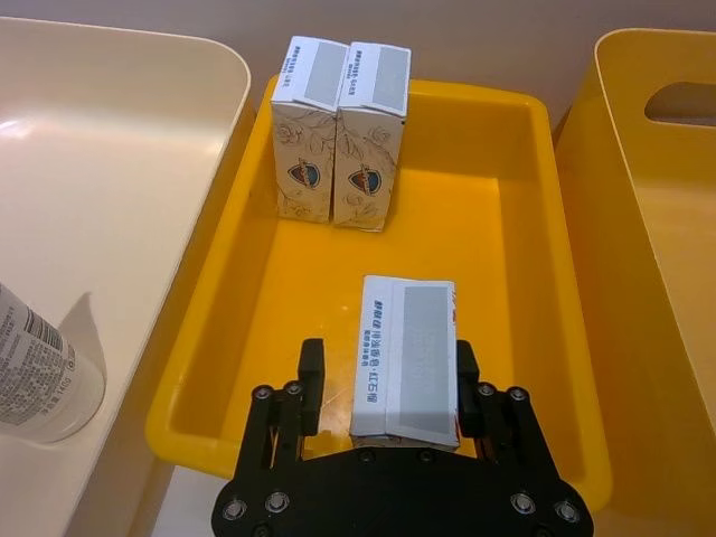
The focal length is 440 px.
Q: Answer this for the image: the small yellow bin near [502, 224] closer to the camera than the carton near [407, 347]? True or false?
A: False
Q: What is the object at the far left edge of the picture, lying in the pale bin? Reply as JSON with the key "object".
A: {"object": "white bottle"}
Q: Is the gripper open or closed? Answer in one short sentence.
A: The gripper is open, with its two fingers spread apart.
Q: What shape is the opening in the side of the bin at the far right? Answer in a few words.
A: A rounded, elongated slot
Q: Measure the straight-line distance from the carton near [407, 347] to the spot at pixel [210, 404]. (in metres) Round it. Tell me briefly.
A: Going straight from the carton near [407, 347] to the spot at pixel [210, 404] covers 0.11 m.
